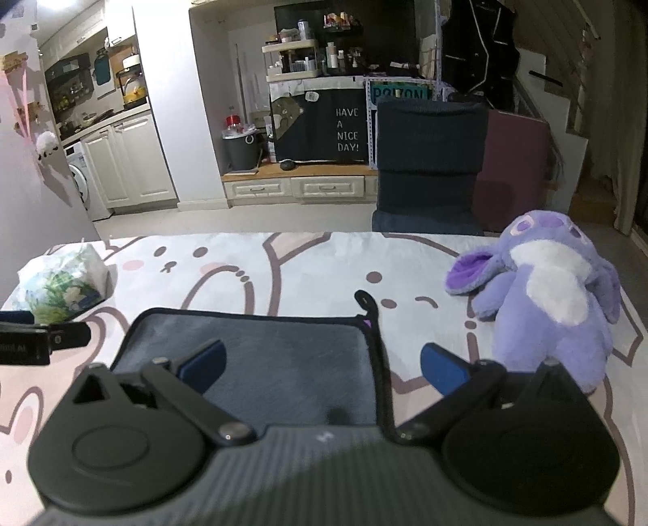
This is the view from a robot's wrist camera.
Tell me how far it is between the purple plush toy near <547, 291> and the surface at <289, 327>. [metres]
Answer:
0.266 m
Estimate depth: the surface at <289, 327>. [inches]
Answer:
12.2 in
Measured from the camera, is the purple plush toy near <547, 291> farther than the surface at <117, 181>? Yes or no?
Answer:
no
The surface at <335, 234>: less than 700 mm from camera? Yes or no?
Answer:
yes
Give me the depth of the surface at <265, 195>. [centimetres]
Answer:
204.3 cm
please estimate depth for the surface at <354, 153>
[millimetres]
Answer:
1839 mm
